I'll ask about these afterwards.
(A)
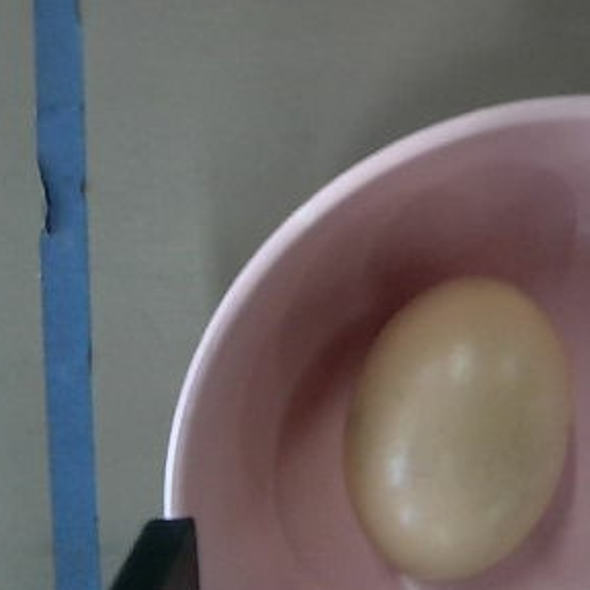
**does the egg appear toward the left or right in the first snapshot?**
right

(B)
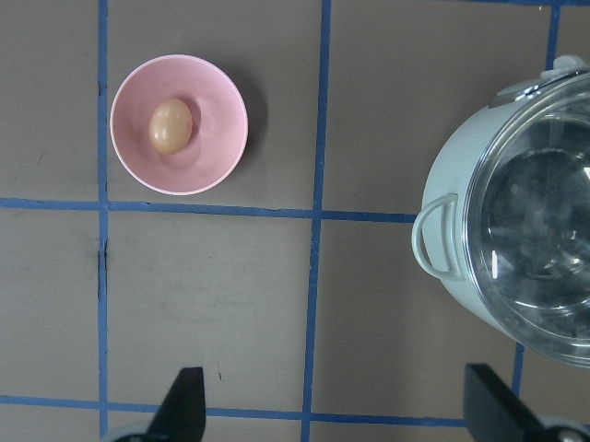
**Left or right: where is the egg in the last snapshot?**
left

